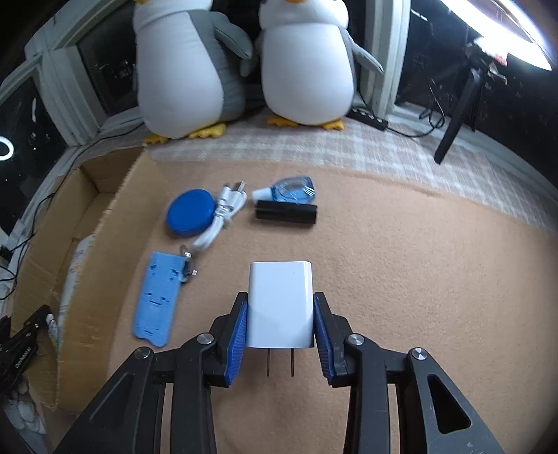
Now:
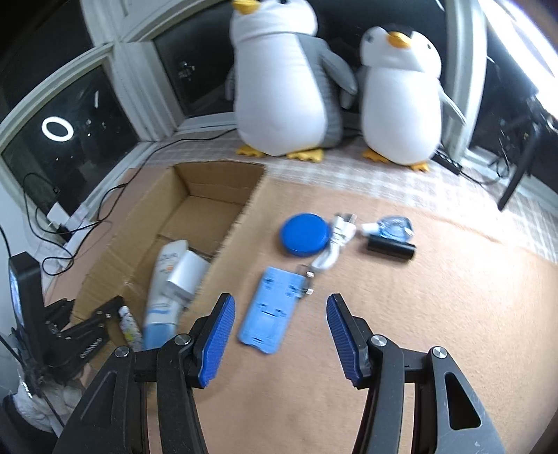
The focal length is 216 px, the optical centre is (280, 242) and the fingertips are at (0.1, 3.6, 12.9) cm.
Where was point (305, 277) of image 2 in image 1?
[186, 258]
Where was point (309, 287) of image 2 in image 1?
[194, 269]
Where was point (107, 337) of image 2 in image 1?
[35, 346]
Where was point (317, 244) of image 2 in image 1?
[202, 220]
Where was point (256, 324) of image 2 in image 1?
[145, 315]
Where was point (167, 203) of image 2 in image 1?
[78, 204]
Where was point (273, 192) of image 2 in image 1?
[162, 174]
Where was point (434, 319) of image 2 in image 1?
[352, 292]
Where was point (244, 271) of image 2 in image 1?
[133, 260]
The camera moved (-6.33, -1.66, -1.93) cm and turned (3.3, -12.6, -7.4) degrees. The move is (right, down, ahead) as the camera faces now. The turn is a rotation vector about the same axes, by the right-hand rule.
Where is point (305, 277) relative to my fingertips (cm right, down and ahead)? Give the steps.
Same point in image 1: (186, 258)
Lens distortion: too large to triangulate
Estimated depth ≈ 19.6 cm
Right of the camera = (x - centre x) * depth / focal length = (305 - 280) * 19.6 / 216 = 2.3 cm
Down from the camera = (y - centre y) * depth / focal length = (277 - 242) * 19.6 / 216 = 3.2 cm
Offset = (right, down, depth) - fingertips = (2.3, 3.2, 19.6) - (0.1, 3.6, 12.9) = (2.2, -0.4, 6.7) cm
Would closing now pinch that exact spot? no
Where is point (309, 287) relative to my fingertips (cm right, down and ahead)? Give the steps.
Same point in image 1: (194, 269)
Lens distortion: too large to triangulate
Estimated depth ≈ 19.7 cm
Right of the camera = (x - centre x) * depth / focal length = (309 - 280) * 19.7 / 216 = 2.6 cm
Down from the camera = (y - centre y) * depth / focal length = (287 - 242) * 19.7 / 216 = 4.1 cm
Offset = (right, down, depth) - fingertips = (2.6, 4.1, 19.7) - (0.1, 3.6, 12.9) = (2.5, 0.5, 6.8) cm
Would closing now pinch that exact spot? no
